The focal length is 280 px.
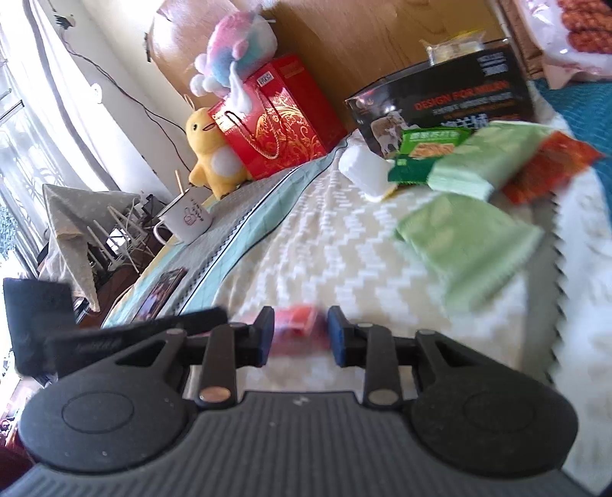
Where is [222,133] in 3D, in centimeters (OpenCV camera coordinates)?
(-16.5, -24.4, 57.2)

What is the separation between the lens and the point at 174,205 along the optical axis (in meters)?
0.50

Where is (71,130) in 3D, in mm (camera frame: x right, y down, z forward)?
(-906, -462, 800)

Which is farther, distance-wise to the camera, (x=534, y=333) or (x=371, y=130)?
(x=371, y=130)

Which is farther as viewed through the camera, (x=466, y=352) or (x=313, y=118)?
(x=313, y=118)

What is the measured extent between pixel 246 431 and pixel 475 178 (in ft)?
0.54

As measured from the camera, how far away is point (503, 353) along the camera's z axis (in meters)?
0.09

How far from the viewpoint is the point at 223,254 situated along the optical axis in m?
0.37

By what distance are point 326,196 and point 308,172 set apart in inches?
5.30

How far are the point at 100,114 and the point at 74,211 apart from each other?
32.9 cm

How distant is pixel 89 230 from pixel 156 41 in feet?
1.94

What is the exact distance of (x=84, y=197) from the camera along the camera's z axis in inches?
27.81

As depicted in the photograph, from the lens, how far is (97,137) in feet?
2.65

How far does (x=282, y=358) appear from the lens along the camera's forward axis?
17.5 centimetres

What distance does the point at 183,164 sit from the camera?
33.77 inches

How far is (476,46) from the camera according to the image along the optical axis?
22.0 cm

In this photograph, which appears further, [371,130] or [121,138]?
[121,138]

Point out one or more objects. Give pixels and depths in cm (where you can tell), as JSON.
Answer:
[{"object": "phone", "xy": [161, 294], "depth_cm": 39.5}, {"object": "blurred pink box", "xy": [298, 325], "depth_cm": 16.7}, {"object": "orange packet", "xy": [551, 164]}, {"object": "mug", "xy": [187, 218], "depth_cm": 52.1}]
